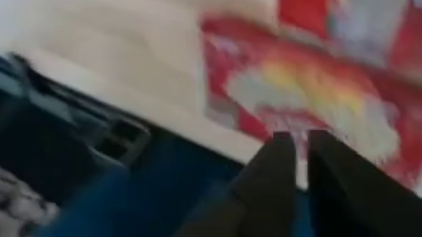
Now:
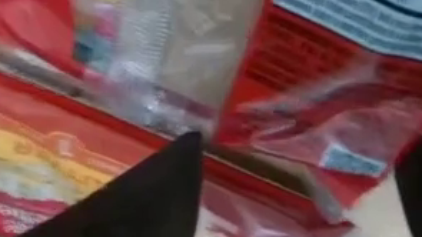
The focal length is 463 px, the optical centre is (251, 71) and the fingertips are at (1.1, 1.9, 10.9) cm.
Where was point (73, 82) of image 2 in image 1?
[321, 43]
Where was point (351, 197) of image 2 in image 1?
out of view
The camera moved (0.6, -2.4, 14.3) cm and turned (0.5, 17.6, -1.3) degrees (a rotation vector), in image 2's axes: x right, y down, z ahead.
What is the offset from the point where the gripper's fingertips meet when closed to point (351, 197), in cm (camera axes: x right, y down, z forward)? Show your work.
Same point in image 1: out of view, so can't triangulate
Depth by eye ≈ 9.9 cm
Right of the camera = (x - centre x) × depth / focal length = (351 - 251) × 9.9 / 463 = 2.1 cm
Down from the camera = (y - centre y) × depth / focal length = (197 - 71) × 9.9 / 463 = 2.7 cm
From the fingertips = (right, down, depth) - fingertips = (2.1, 2.7, 9.9) - (1.1, 1.9, 10.9) = (1.0, 0.8, -1.0) cm
Between the fingers? yes
